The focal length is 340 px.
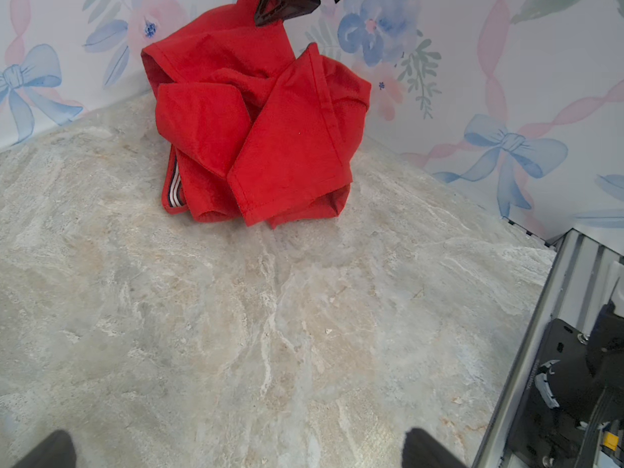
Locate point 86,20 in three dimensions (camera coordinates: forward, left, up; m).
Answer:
(0.488, 0.357, 0.318)

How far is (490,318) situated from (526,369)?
0.209 feet

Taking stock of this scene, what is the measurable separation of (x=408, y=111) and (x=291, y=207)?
38.4 cm

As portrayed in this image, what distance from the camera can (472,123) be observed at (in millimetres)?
665

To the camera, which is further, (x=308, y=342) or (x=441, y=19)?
(x=441, y=19)

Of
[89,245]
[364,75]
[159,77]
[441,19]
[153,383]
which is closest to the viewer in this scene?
[153,383]

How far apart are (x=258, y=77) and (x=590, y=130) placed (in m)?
0.479

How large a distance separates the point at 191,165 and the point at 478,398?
42.8 centimetres

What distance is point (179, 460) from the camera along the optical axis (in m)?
0.287

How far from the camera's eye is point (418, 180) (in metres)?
0.649

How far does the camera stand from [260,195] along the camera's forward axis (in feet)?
1.412

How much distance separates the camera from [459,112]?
0.667 metres

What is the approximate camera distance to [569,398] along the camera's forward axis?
1.367ft

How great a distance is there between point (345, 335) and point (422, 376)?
0.308ft

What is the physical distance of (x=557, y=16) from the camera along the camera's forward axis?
1.784 ft

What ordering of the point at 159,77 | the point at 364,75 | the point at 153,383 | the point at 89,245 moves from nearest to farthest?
1. the point at 153,383
2. the point at 89,245
3. the point at 159,77
4. the point at 364,75

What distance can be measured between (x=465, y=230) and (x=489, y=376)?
0.222 meters

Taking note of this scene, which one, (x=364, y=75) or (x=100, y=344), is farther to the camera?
(x=364, y=75)

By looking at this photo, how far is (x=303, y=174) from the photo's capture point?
1.495ft

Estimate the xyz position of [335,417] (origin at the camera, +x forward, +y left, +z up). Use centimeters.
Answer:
(35.7, -2.1, -17.8)

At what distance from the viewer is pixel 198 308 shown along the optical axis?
15.04 inches

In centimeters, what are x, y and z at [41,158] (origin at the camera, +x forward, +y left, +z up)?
(44.8, 41.2, 11.0)

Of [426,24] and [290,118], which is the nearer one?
[290,118]
